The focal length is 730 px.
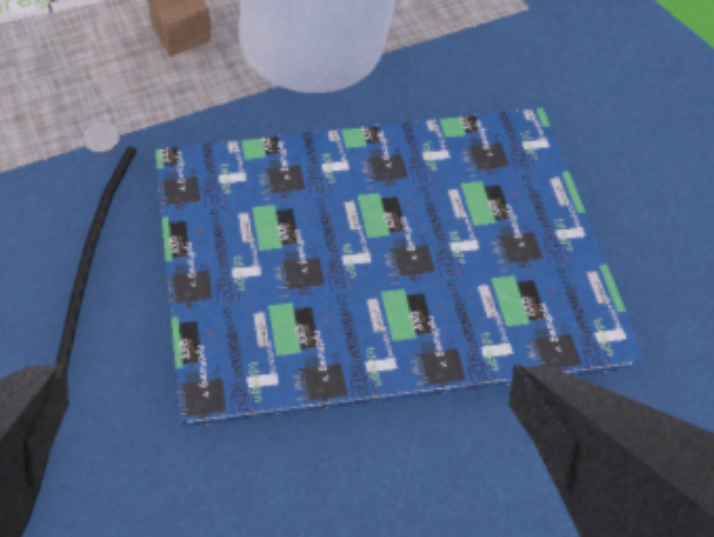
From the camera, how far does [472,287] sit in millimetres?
357

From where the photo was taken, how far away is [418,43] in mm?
434

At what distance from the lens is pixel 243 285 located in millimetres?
340

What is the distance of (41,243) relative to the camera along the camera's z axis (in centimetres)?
34.5

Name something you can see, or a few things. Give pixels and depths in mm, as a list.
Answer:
- book (380,266): 354 mm
- coin (102,137): 373 mm
- cube (180,17): 385 mm

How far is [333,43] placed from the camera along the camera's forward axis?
0.374 m
